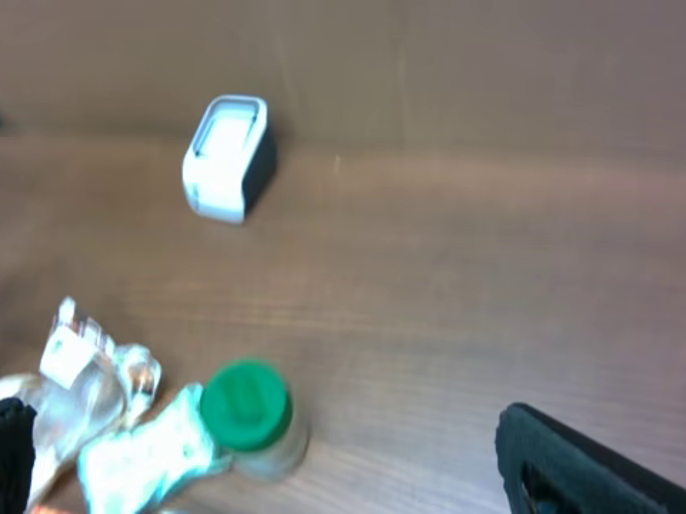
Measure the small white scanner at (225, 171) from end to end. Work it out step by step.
Physical size ≈ 16.4 cm
Opposite edges: (206, 216), (258, 97)
Size in pixels = √((258 − 206)² + (216 − 97)²) = 130 px
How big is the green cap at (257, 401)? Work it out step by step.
Physical size ≈ 6.4 cm
Opposite edges: (206, 427), (286, 387)
Size in pixels = √((286 − 206)² + (427 − 387)²) = 89 px
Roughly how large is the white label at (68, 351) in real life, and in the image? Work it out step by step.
Physical size ≈ 4.8 cm
Opposite edges: (50, 379), (79, 335)
Size in pixels = √((79 − 50)² + (379 − 335)²) = 53 px
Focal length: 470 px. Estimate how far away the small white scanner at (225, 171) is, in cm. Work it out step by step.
Distance = focal length × physical size / size in pixels = 470 × 16.4 / 130 = 59.3 cm
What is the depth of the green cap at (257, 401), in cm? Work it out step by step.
Distance = focal length × physical size / size in pixels = 470 × 6.4 / 89 = 33.8 cm
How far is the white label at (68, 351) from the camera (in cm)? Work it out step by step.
Distance = focal length × physical size / size in pixels = 470 × 4.8 / 53 = 42.6 cm
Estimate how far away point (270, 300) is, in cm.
49.1
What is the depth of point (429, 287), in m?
0.45
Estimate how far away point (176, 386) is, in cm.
45.3
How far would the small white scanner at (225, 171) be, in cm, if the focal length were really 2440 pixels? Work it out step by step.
Distance = focal length × physical size / size in pixels = 2440 × 16.4 / 130 = 307.8 cm
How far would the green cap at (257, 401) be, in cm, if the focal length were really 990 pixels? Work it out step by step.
Distance = focal length × physical size / size in pixels = 990 × 6.4 / 89 = 71.2 cm
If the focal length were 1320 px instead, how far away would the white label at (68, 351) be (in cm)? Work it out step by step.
Distance = focal length × physical size / size in pixels = 1320 × 4.8 / 53 = 119.5 cm
